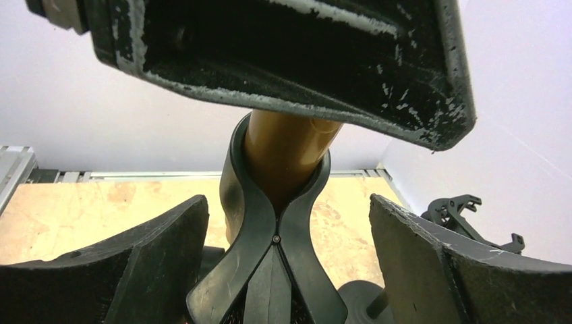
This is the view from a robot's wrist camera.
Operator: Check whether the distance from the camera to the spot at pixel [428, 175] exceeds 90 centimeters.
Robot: no
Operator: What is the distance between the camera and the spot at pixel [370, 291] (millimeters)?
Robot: 441 millimeters
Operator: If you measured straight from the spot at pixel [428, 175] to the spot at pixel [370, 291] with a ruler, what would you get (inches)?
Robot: 11.9 inches
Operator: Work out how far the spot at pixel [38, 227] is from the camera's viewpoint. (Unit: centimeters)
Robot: 41.7 centimeters
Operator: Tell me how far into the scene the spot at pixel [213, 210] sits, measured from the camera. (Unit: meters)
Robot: 0.512 meters
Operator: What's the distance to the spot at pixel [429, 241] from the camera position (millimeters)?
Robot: 91 millimeters
